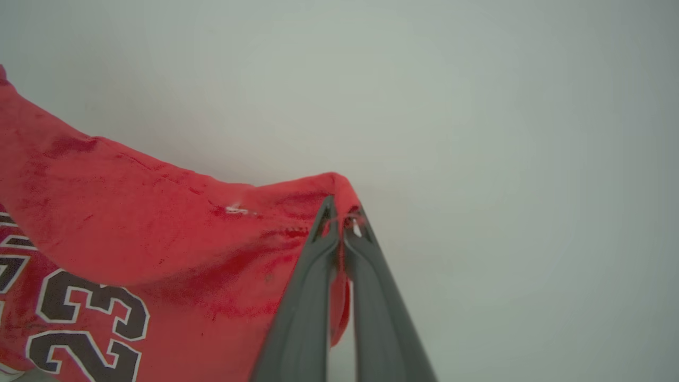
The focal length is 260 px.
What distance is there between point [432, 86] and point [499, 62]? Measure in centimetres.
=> 6.7 cm.
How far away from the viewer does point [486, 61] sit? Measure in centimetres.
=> 25.8 cm.
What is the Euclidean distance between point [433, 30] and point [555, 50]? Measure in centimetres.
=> 11.7 cm.
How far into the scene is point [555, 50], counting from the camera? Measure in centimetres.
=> 24.1 cm.
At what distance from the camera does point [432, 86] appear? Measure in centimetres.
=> 27.7 cm.
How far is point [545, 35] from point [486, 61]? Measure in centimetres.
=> 5.4 cm.
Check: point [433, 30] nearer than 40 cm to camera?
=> Yes.
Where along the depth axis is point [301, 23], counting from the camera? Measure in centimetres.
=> 27.6 cm.
